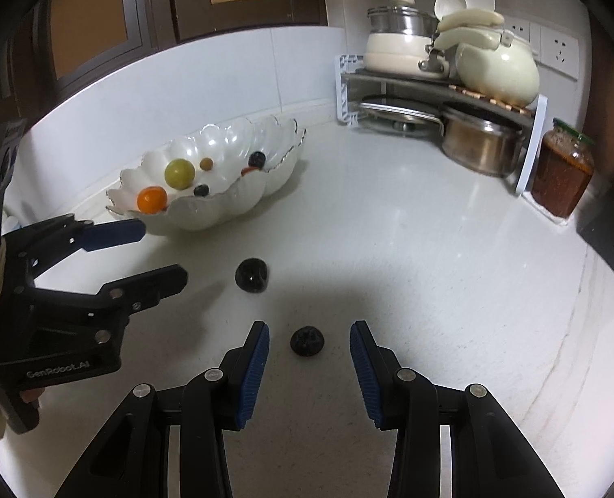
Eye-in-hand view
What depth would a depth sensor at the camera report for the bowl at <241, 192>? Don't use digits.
two hundred twenty-four millimetres
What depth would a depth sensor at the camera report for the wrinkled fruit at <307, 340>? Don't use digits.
one hundred fifty-six millimetres
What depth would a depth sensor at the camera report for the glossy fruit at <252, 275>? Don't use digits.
one hundred ninety-three millimetres
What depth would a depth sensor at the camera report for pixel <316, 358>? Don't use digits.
one hundred fifty-nine millimetres
